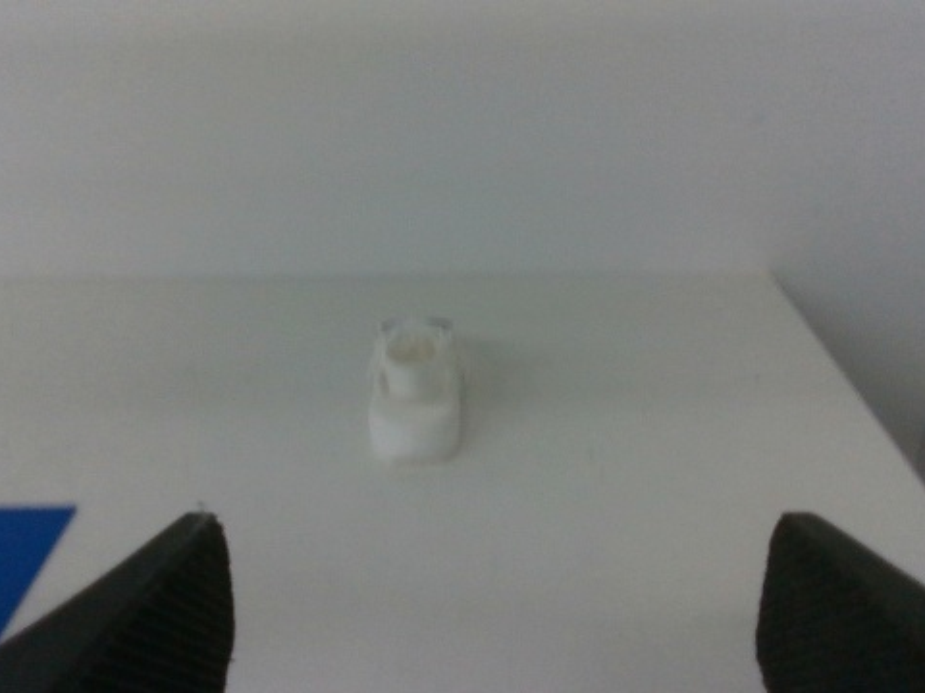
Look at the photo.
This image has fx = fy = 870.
For a two-finger grasp, how wide is the shoe at (415, 397)? Tell me briefly. Approximately 47 millimetres.
